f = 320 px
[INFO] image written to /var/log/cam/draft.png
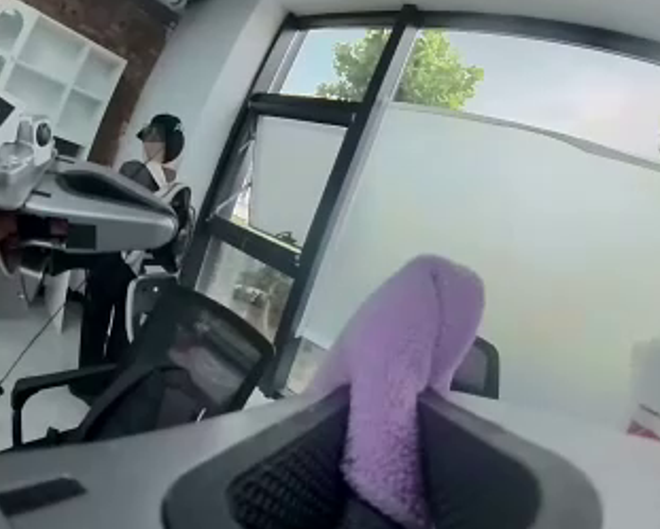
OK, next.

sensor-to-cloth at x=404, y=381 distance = 0.10 m
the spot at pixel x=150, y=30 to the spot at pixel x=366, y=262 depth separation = 0.66 m
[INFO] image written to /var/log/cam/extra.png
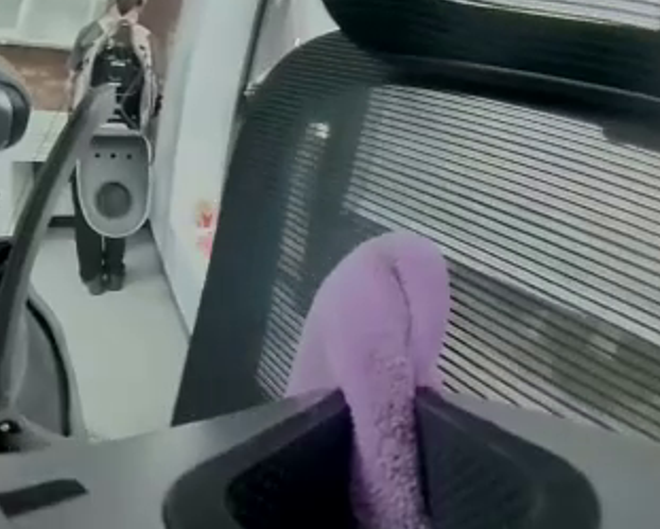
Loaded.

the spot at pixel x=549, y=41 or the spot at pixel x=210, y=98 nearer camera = the spot at pixel x=549, y=41
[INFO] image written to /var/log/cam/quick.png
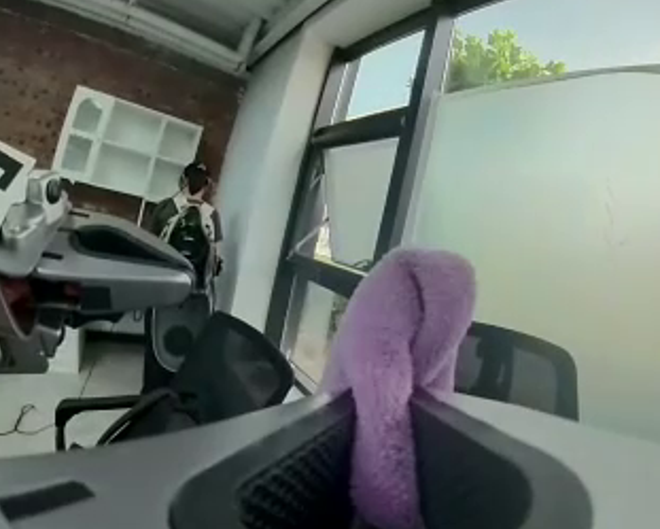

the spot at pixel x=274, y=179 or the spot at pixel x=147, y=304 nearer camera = the spot at pixel x=147, y=304
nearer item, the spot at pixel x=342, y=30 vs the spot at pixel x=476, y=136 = the spot at pixel x=476, y=136
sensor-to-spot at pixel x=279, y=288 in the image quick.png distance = 2.19 m
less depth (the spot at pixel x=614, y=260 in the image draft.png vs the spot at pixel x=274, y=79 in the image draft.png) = the spot at pixel x=614, y=260 in the image draft.png
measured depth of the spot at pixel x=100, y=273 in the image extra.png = 1.56 m
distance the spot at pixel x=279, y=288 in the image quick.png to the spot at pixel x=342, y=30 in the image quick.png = 1.78 m
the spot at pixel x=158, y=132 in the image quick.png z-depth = 2.32 m
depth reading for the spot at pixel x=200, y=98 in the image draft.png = 1.81 m
